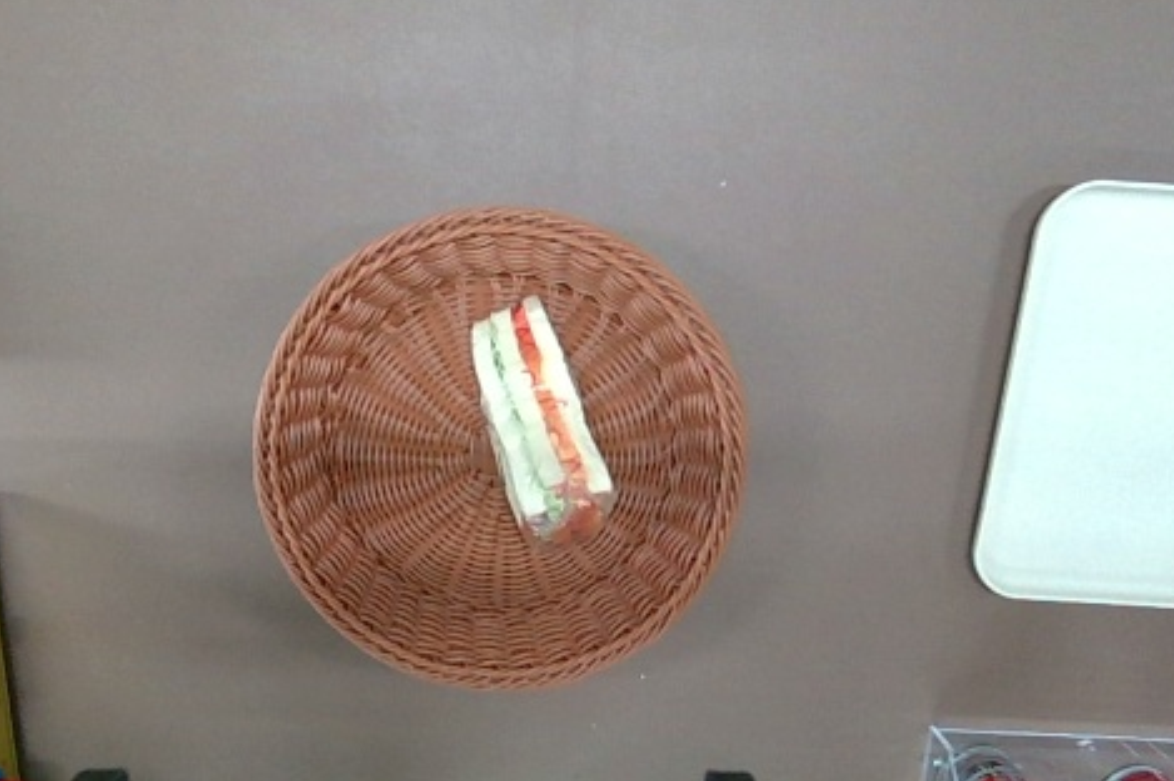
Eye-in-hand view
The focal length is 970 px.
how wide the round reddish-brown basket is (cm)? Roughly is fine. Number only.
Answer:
29
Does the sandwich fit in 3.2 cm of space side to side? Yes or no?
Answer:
No.
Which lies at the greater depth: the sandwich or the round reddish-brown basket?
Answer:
round reddish-brown basket
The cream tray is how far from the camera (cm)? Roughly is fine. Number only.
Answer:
61
